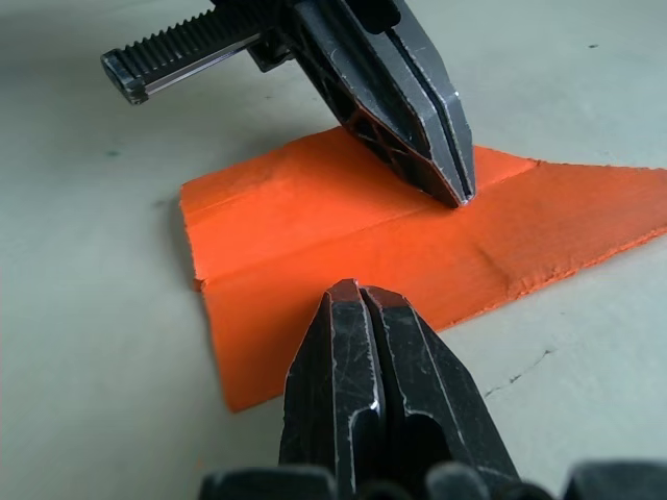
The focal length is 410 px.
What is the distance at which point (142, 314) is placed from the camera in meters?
0.110

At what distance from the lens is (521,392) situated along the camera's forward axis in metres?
0.091

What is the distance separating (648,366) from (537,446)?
3.4cm

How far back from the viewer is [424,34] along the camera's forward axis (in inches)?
4.33

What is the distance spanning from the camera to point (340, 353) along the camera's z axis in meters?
0.067

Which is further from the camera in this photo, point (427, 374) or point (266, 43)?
point (266, 43)

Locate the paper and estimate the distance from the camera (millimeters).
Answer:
(343,235), 117 millimeters

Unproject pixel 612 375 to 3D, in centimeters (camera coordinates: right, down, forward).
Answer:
(6.4, 2.9, 9.2)

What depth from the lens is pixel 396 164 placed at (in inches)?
4.83

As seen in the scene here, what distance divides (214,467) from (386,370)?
0.156ft

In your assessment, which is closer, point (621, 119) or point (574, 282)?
point (574, 282)

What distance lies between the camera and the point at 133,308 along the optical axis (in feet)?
0.363

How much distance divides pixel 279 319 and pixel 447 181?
5.9 cm

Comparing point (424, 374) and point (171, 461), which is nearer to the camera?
point (424, 374)

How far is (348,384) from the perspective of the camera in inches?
2.43

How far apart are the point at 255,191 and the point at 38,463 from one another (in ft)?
0.281

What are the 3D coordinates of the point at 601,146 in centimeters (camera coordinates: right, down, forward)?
(8.7, -3.3, 13.2)

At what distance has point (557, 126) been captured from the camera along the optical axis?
0.139 metres
